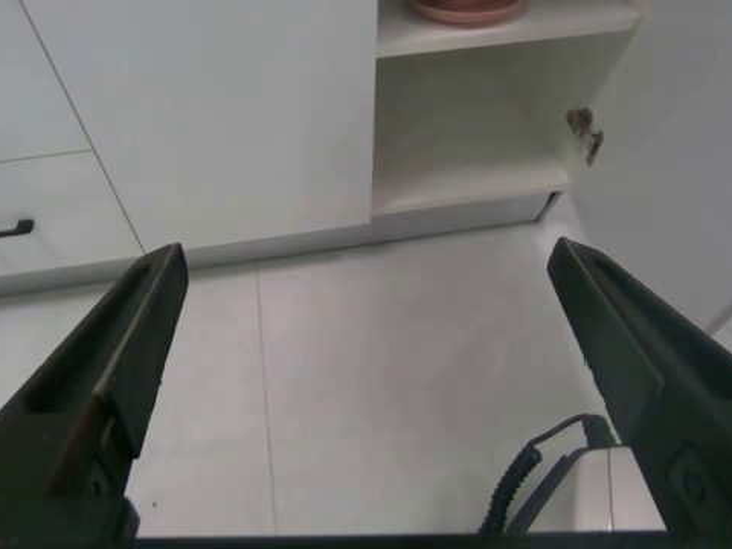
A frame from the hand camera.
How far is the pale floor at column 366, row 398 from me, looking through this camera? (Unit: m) about 0.765 m
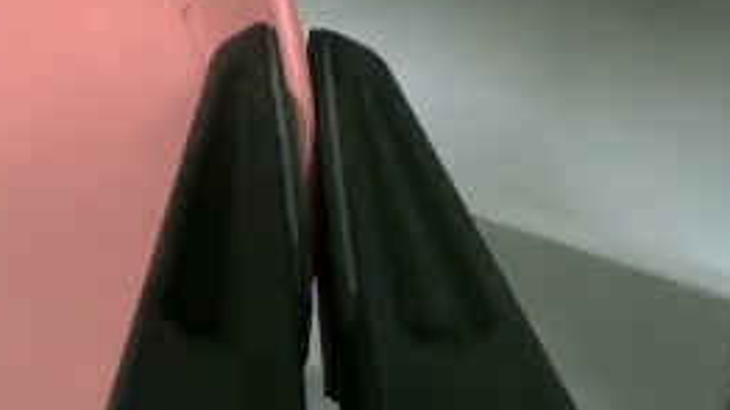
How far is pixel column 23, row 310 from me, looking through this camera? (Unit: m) about 0.163 m
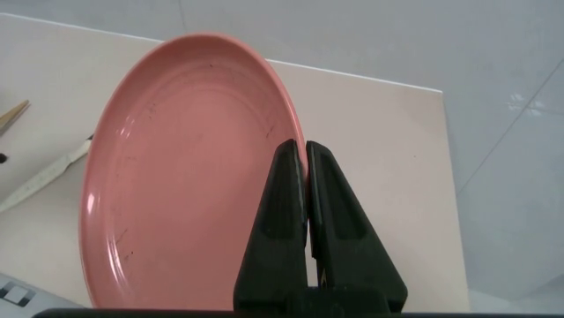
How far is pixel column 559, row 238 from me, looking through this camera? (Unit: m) about 0.791 m
